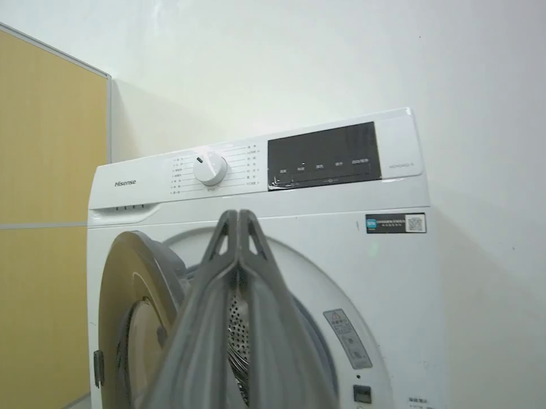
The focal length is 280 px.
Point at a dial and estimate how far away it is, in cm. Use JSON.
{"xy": [209, 168], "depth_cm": 45.8}
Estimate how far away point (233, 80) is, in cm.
94.2
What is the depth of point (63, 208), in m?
1.04
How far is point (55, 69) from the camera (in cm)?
101.6
